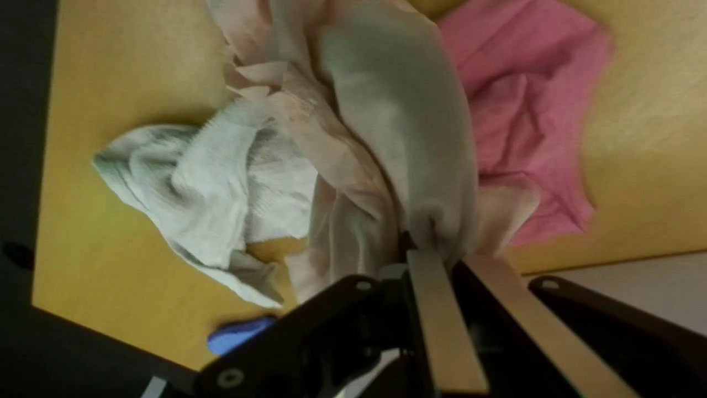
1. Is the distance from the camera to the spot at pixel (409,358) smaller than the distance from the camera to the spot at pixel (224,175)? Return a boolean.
true
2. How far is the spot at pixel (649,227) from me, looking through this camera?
35.8 centimeters
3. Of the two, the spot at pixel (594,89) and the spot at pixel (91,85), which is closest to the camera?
the spot at pixel (594,89)
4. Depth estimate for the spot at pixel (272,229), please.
39.9 centimeters
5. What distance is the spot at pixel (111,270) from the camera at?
48.4 centimeters
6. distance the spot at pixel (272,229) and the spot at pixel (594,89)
29.7 centimeters
